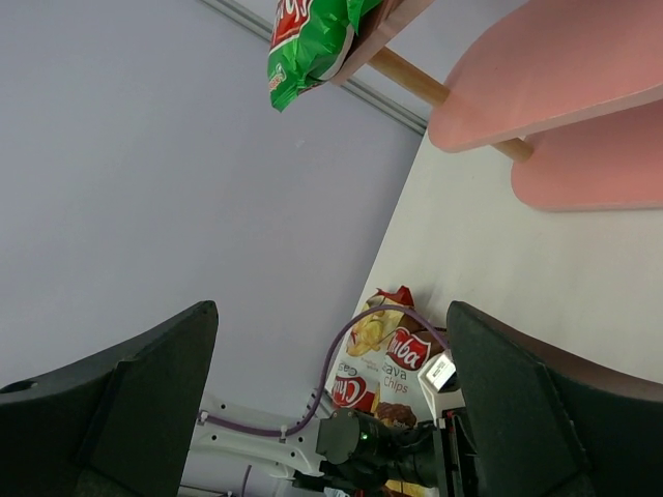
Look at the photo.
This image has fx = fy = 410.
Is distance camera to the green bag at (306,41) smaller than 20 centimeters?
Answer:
No.
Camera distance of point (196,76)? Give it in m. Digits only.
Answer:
0.875
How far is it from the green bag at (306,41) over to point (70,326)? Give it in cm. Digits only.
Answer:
76.9
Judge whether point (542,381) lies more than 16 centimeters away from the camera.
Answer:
No.
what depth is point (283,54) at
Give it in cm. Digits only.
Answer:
39.2
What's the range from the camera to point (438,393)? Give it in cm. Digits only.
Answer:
41.2
